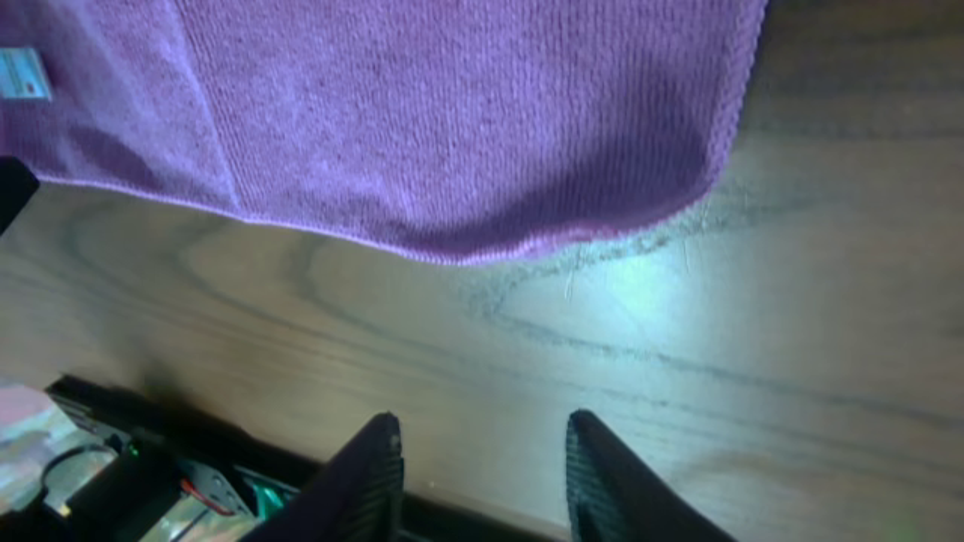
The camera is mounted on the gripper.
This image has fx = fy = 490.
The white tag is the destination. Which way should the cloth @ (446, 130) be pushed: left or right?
left
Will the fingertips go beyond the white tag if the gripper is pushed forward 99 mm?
no
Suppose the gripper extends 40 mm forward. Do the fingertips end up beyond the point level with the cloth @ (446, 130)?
no
